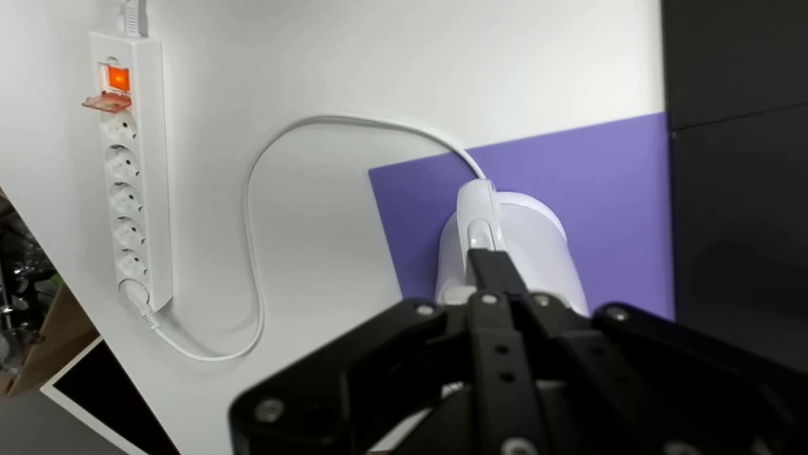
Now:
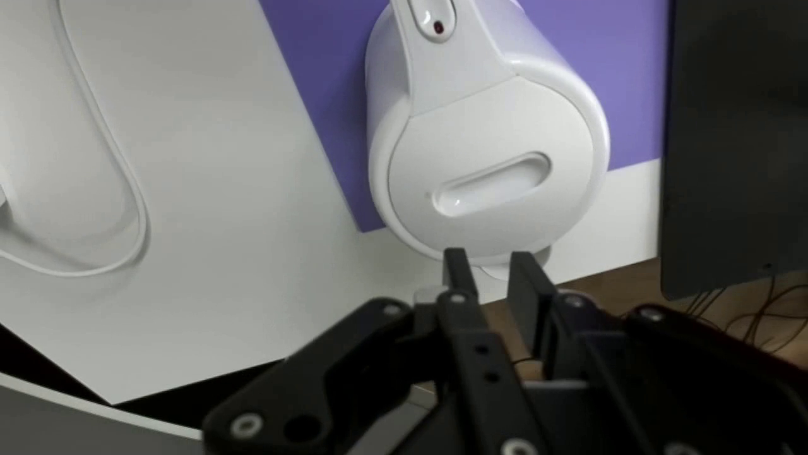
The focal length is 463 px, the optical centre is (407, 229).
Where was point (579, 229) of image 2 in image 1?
hidden
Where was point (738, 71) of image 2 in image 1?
[734, 283]
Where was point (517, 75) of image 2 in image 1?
hidden
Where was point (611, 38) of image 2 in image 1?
[627, 248]
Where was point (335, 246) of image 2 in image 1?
hidden
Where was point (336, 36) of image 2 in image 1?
[423, 222]
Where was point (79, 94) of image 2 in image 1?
[244, 237]
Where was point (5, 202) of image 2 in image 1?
[171, 298]
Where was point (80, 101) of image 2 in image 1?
[243, 241]
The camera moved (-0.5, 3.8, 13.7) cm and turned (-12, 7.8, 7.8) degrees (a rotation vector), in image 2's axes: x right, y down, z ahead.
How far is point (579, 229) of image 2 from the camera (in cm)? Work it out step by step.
Same point in image 1: hidden, so can't triangulate
Depth by eye ≈ 48.6 cm
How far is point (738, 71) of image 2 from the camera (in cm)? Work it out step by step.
Same point in image 1: (734, 283)
Lens distortion: small
Corrected for the turn = (734, 283) rotated by (12, -7.8, -7.8) degrees = (647, 148)
Shift in x = 647 - 738 = -91 px
Pixels from centre = 647 - 407 = 240 px
Depth = (focal length * move right - pixels from centre * move ahead) / shift = (463 * (-0.5) - 240 * 13.7) / (-91) = (-231.5 - 3288) / (-91) = -3519.5 / (-91) = 38.7 cm
